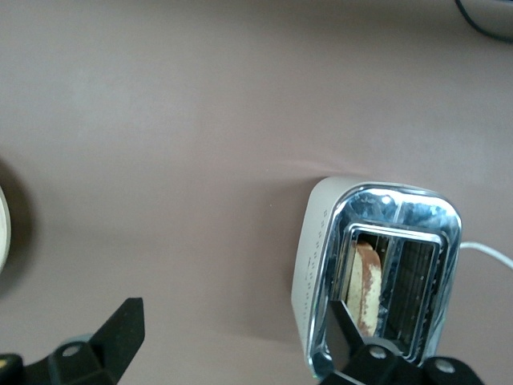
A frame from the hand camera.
- Quick sanity check: is the bread closer than 10 cm to the end effector tips?
- no
